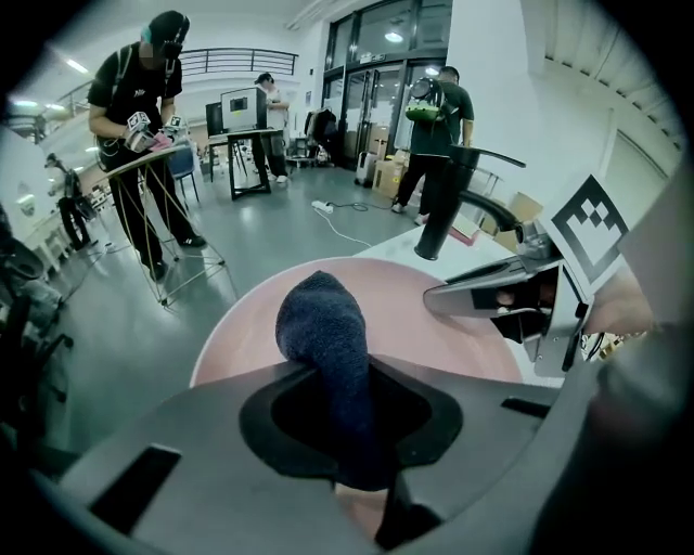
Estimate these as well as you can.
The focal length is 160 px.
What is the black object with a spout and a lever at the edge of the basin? A faucet
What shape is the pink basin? Round
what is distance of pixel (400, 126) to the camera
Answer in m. Its depth is about 2.42 m.
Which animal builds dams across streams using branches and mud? A beaver
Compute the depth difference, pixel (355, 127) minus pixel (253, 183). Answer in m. Pixel (355, 127) is 1.00 m farther back.
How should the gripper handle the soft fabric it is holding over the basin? Keep a firm, steady grip so the fabric doesn't slip into the basin.
